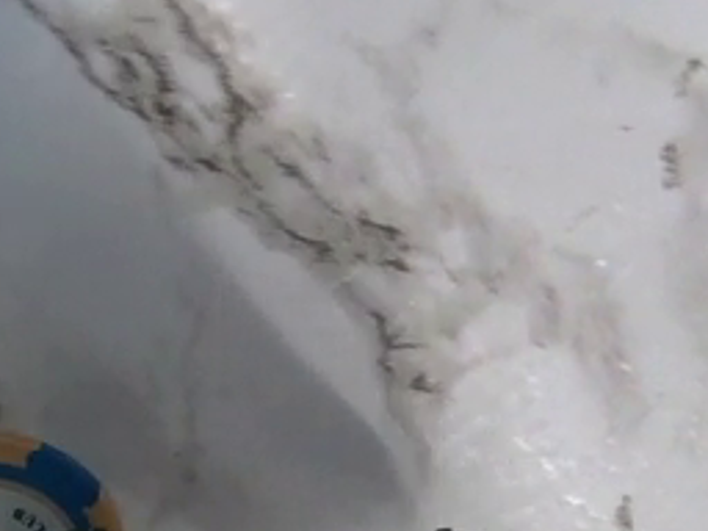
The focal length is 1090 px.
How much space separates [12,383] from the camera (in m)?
0.14

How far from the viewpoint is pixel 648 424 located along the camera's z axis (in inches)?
6.61

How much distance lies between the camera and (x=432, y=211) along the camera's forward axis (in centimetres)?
15.5

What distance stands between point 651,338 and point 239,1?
0.08 m

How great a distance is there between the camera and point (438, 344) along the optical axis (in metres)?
0.16

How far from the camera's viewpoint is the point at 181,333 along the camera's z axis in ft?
0.49

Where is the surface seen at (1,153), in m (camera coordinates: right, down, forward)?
(-0.045, -0.014, 0.141)

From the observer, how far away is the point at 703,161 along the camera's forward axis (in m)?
0.16

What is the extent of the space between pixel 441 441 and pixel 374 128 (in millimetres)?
46

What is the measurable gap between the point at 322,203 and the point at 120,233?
2.8cm

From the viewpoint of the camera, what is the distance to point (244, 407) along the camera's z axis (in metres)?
0.15

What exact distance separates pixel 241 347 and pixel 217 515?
25mm

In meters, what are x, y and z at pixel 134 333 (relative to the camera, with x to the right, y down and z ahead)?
(-0.030, 0.009, 0.148)

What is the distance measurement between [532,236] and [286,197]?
0.04 meters

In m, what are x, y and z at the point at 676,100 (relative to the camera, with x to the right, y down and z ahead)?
(0.046, -0.023, 0.161)

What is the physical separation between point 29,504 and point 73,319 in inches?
1.01

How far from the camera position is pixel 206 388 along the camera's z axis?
0.15m

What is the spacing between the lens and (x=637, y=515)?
170 mm
